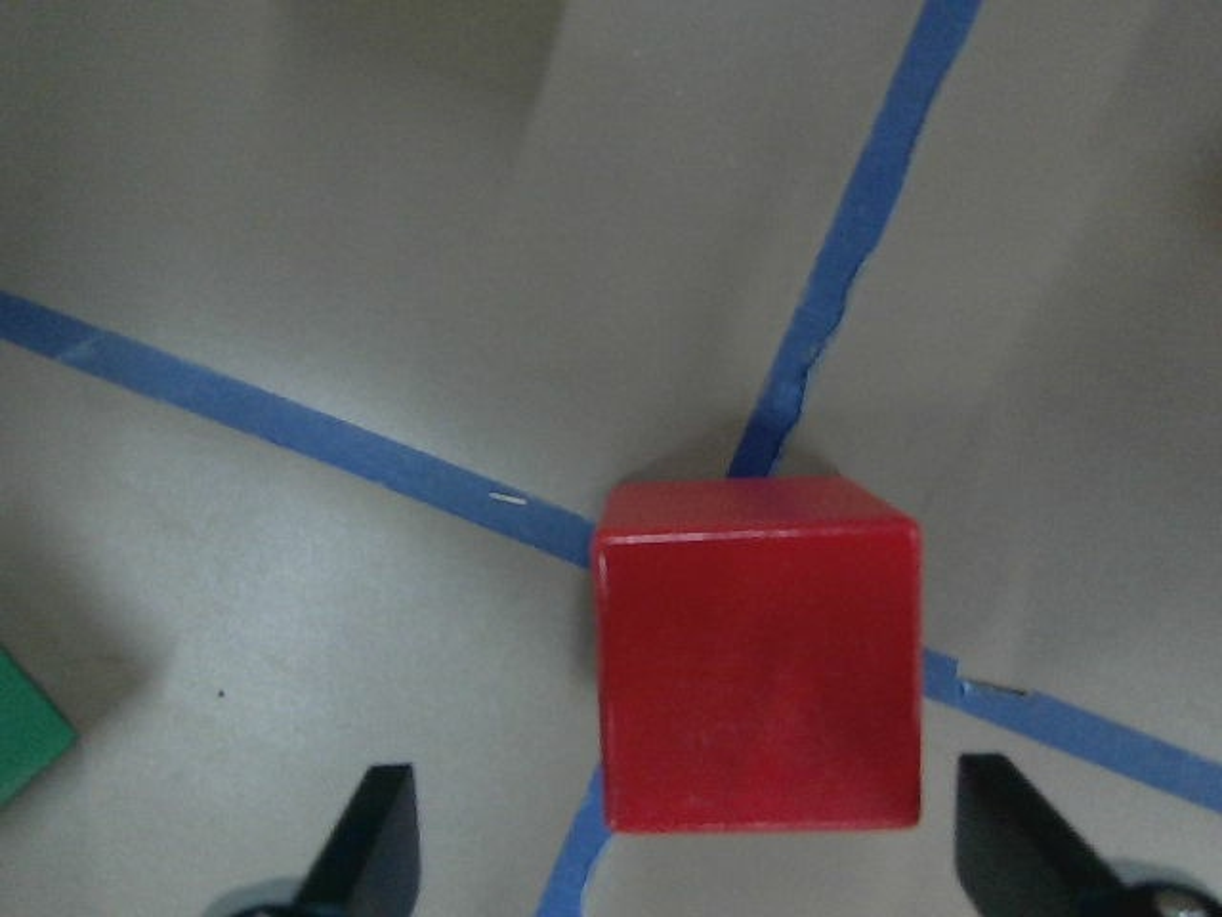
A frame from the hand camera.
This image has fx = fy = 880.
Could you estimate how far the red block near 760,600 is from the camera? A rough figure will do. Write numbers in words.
Thirteen centimetres.
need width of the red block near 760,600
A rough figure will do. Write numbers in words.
Five centimetres.
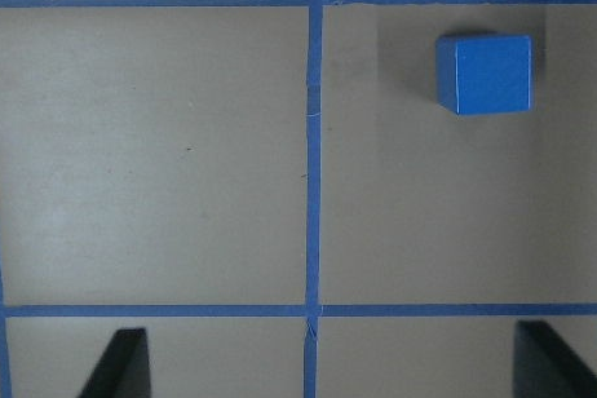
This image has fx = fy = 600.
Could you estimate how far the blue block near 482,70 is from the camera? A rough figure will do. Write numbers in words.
Thirty-nine centimetres.
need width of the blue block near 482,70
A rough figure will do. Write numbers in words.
Six centimetres.
